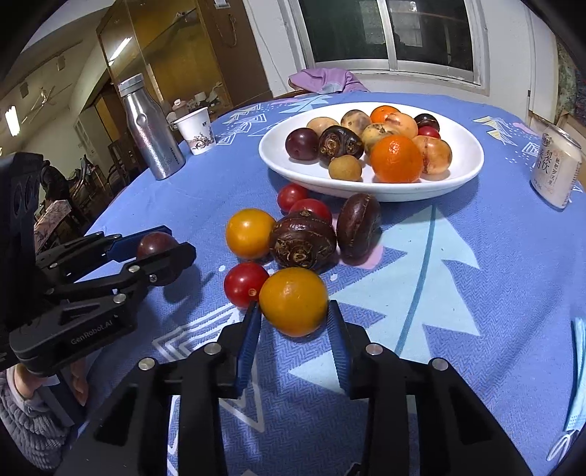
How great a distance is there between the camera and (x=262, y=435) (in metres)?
0.089

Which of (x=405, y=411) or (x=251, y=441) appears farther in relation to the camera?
(x=251, y=441)

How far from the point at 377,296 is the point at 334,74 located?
1129 mm

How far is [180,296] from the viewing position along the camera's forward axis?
166 millimetres

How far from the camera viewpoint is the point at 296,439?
3.34 inches

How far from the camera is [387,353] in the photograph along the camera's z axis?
0.241 ft

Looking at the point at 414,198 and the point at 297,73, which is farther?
the point at 297,73

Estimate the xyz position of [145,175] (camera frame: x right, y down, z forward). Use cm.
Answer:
(-32.4, -16.1, 39.5)

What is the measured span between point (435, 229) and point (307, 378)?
14.1 cm

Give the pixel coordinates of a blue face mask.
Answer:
(579, 374)

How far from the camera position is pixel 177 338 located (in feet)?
0.461

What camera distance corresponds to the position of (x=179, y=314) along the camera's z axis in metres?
0.155

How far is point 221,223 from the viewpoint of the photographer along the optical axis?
215mm

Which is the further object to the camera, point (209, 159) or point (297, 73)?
point (297, 73)

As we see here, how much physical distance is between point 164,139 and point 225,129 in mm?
189

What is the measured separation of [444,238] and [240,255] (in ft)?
0.508

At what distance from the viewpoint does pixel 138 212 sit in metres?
0.294

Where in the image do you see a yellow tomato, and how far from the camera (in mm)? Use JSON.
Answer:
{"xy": [293, 300], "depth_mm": 108}

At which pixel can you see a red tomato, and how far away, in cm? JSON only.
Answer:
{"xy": [245, 284], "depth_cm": 12.8}

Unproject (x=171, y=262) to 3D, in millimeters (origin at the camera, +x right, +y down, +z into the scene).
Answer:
(-80, 8, 131)

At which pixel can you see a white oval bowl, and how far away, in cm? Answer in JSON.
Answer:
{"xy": [469, 160], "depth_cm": 16.3}
